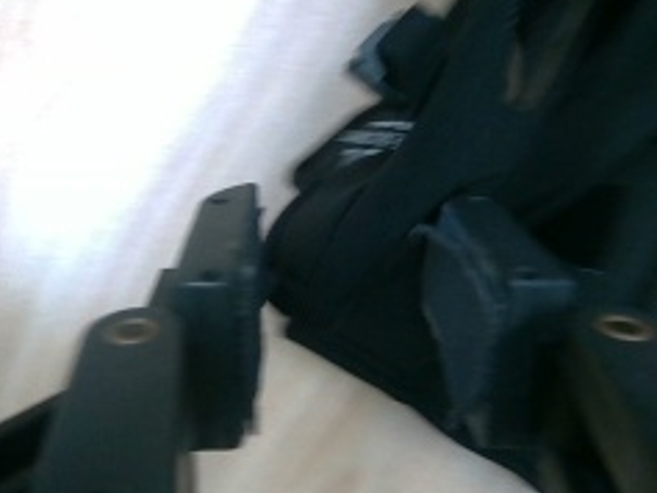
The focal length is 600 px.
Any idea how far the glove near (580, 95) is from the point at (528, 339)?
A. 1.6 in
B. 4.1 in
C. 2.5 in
B.
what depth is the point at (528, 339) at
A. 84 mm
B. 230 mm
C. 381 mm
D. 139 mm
A.
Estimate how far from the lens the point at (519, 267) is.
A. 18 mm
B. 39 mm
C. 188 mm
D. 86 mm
D.
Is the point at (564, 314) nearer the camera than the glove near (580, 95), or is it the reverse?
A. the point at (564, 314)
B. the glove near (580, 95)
A.
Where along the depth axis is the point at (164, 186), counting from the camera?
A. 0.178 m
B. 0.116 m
A.
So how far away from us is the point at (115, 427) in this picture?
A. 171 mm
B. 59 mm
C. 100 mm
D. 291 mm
B.
